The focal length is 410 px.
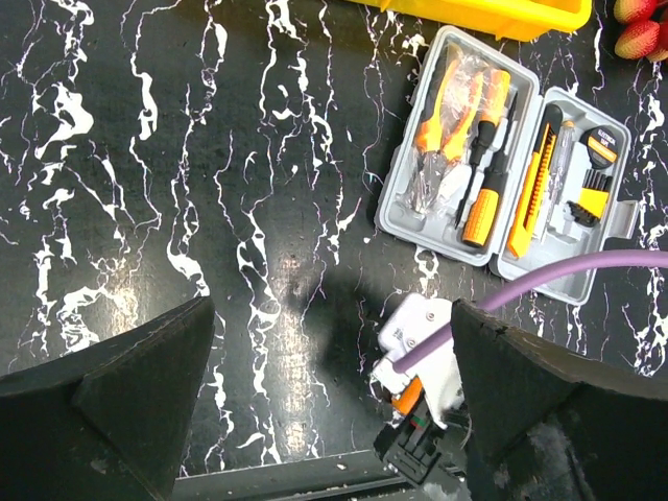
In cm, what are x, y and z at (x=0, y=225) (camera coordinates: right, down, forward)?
(-24.4, -2.1, 29.3)

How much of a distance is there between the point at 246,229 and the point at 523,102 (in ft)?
0.973

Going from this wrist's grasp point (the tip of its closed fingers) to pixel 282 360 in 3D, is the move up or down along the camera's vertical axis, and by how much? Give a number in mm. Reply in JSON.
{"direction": "down", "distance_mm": 73}

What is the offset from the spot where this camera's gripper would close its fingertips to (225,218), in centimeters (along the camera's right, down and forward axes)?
(-8.9, -4.9, 18.9)

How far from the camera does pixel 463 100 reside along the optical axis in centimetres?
37.1

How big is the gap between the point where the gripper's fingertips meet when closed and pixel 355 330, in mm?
229

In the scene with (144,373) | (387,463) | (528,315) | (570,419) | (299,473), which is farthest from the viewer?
(528,315)

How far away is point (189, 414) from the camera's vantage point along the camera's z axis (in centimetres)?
12.4

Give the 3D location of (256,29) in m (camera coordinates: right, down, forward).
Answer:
(-0.067, -0.191, 0.343)

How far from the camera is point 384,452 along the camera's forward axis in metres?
0.263

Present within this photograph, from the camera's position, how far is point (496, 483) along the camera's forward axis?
10.6 centimetres

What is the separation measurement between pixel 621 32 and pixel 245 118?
1.450 ft

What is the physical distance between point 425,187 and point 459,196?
0.132 ft

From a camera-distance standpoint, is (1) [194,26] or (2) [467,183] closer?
(1) [194,26]

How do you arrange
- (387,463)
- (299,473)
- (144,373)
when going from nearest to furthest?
(144,373) → (387,463) → (299,473)

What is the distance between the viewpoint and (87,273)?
1.013ft

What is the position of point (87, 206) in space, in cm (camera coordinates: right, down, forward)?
(-19.0, -3.7, 30.8)

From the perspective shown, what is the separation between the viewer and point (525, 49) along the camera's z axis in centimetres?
42.3

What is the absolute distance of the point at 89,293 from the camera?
310 millimetres

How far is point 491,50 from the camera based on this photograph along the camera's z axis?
0.380 metres

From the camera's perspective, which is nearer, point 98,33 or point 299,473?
point 98,33

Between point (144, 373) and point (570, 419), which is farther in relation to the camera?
point (144, 373)

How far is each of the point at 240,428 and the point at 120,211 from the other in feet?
0.667

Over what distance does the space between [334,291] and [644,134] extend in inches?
16.45

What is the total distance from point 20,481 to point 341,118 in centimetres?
34.7

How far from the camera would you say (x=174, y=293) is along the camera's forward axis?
32.7 cm

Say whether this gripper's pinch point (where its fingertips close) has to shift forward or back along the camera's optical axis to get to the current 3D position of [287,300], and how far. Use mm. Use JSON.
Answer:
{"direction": "forward", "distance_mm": 205}
